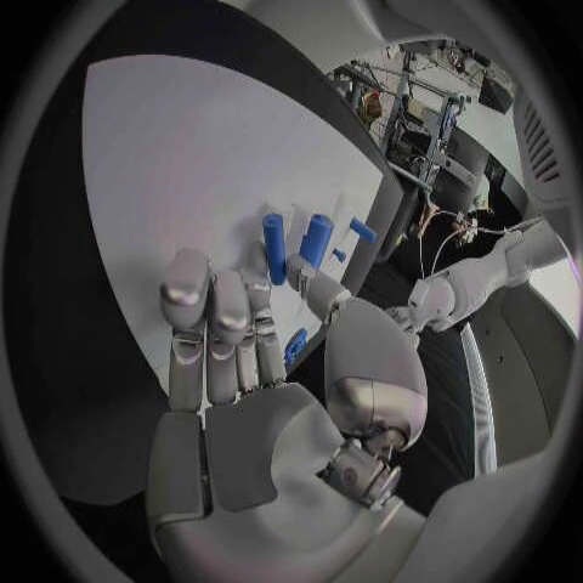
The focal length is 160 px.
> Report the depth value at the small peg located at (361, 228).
~22.8 cm
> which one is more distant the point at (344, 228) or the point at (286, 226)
the point at (344, 228)
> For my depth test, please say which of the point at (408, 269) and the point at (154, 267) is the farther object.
the point at (408, 269)
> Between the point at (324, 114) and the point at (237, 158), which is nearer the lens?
the point at (237, 158)
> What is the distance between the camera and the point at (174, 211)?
~7.5 cm
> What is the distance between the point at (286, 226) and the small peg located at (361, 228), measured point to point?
~14.3 cm
